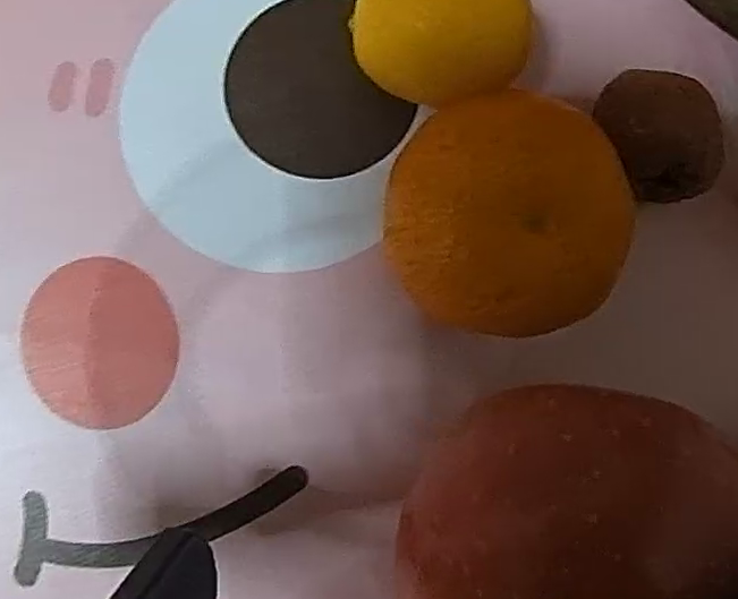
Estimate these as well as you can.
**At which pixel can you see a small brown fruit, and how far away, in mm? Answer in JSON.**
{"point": [658, 135], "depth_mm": 127}

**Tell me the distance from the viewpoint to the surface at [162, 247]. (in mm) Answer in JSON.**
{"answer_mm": 136}

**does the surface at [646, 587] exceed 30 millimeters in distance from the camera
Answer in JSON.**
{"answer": true}

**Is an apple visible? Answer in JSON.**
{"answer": true}

